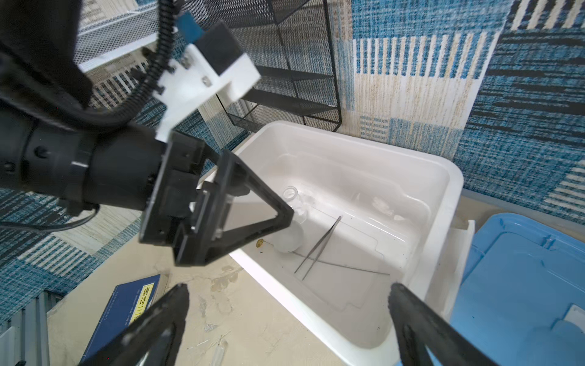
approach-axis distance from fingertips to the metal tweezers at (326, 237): 25.7cm
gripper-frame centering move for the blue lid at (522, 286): right 32.8cm, down 16.4cm
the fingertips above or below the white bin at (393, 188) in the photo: below
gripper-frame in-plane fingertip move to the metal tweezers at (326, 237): right 7.7cm, down 19.2cm
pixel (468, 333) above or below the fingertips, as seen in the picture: below
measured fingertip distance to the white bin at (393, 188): 27.2cm
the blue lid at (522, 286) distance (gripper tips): 38.8cm
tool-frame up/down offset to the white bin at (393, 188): down 6.3cm
